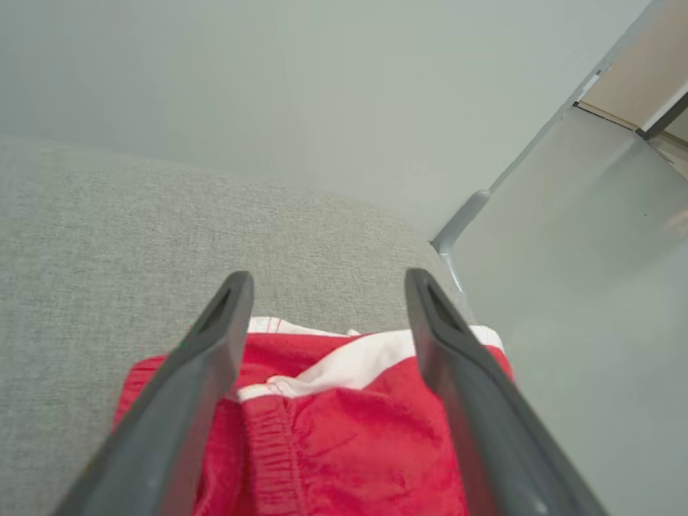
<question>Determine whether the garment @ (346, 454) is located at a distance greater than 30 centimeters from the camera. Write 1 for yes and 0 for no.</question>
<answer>0</answer>
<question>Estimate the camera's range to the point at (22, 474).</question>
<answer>That's 12 centimeters.</answer>
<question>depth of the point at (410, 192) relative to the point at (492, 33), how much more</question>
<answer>The point at (410, 192) sits 21 centimeters further back.</answer>
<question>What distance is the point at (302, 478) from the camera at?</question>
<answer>13 centimeters.</answer>
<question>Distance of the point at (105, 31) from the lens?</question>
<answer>Roughly 41 centimeters from the viewpoint.</answer>
